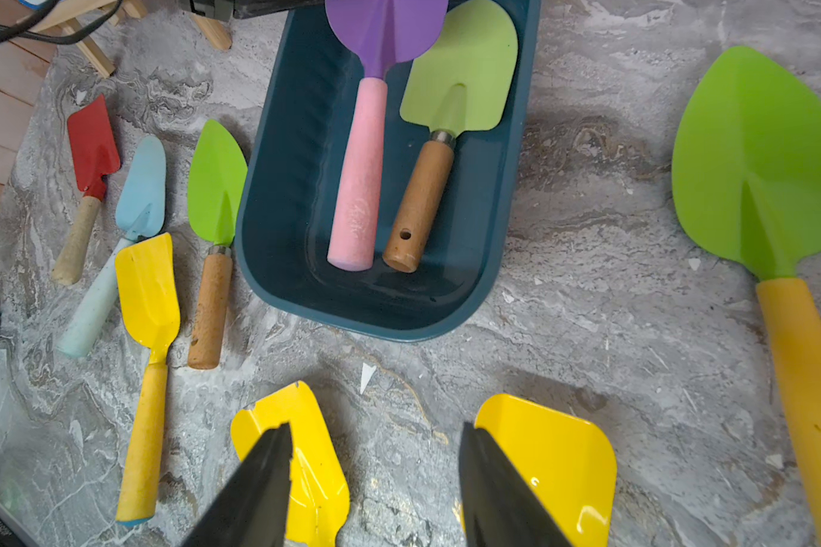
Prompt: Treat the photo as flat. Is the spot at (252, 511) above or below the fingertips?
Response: Below.

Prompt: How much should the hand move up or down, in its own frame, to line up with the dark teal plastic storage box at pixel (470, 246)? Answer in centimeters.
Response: 4.2 down

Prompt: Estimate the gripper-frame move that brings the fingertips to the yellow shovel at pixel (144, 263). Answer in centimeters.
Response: 20.6 left, 10.1 down and 23.4 forward

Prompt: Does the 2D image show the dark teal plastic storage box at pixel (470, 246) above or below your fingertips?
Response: Above.

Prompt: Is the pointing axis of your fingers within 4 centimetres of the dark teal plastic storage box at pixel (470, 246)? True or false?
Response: False.

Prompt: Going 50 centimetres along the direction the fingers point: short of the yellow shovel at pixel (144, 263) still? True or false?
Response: False.

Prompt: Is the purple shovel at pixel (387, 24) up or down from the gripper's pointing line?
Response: up

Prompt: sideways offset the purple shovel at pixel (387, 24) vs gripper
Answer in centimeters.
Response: 0.3 right

